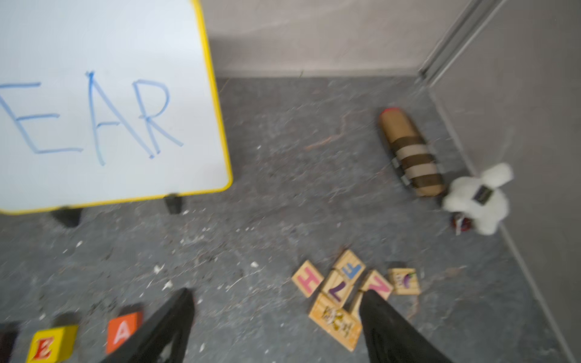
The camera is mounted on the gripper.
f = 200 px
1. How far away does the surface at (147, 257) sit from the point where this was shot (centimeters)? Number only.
27
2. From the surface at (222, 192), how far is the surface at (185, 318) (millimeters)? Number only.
236
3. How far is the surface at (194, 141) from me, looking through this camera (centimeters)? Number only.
24
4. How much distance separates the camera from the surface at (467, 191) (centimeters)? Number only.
31
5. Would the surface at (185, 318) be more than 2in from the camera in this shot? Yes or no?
yes
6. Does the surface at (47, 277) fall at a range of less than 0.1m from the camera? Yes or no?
no
